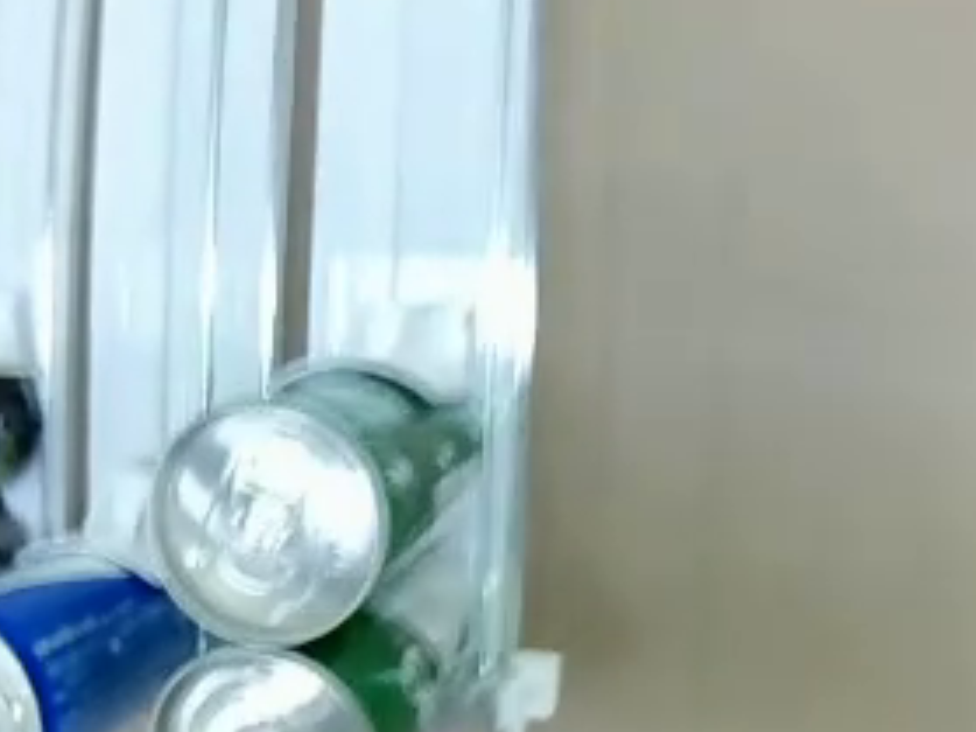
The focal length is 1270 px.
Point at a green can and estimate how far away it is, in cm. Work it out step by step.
Pixel: (302, 495)
Edges: (226, 407), (387, 568)
Apparent size = √((387 - 226)² + (568 - 407)²) = 228 px
Actual size ≈ 4.6 cm
Depth = focal length · actual size / apparent size = 1270 · 4.6 / 228 = 25.6 cm
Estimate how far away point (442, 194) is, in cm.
37.0
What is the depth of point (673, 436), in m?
0.376
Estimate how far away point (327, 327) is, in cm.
38.0
